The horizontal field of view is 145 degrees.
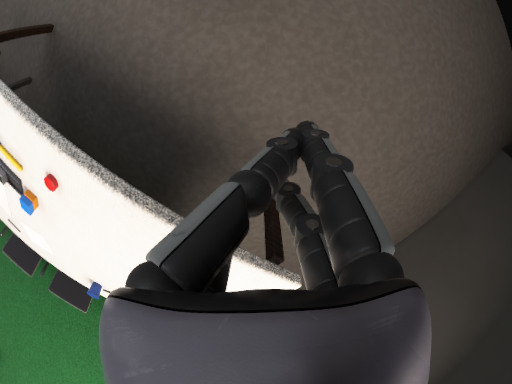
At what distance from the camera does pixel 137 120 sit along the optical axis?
1.046m

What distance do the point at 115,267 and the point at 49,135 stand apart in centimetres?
55.7

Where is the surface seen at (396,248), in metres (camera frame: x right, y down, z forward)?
(1.578, 0.635, 1.828)

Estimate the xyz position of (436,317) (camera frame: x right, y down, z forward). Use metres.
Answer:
(1.646, 1.144, 1.050)

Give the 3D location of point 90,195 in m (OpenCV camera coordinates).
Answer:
(-0.437, 0.009, 0.409)

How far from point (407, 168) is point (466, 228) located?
1073mm

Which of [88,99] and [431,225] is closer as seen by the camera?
[88,99]

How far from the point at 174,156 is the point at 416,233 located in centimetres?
244.0

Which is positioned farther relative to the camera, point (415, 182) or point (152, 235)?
point (415, 182)

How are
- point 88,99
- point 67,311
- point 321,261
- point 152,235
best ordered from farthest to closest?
point 67,311 → point 88,99 → point 152,235 → point 321,261

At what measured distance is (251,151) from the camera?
1.201 metres

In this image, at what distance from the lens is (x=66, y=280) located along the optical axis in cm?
115.2

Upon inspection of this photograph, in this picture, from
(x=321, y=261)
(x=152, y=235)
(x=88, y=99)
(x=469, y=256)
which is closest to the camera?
(x=321, y=261)

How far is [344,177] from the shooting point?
0.226 ft

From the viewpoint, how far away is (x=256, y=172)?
7.7cm

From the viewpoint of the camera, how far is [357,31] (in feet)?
2.404

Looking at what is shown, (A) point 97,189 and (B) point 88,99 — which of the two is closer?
(A) point 97,189

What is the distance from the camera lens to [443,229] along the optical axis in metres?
1.435

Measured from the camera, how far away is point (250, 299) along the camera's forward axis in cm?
3.5

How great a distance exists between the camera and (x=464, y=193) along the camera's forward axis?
4.420 ft

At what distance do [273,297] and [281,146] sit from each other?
0.073 meters

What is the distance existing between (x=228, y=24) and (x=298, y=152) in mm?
1043

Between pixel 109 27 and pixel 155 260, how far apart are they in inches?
54.99
